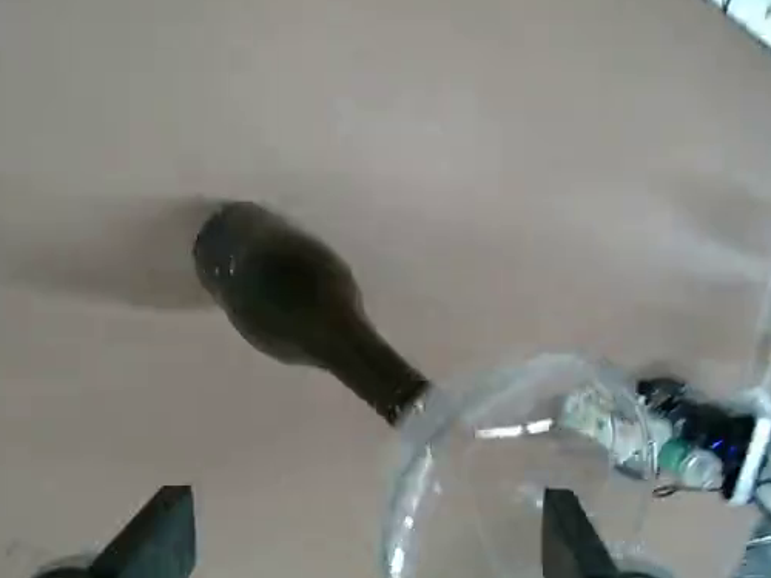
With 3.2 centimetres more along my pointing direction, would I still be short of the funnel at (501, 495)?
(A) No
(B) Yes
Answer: (B) Yes
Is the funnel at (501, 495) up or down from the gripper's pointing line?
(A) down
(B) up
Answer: (A) down
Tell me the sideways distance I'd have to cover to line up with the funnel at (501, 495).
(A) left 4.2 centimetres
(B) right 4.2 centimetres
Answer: (B) right 4.2 centimetres
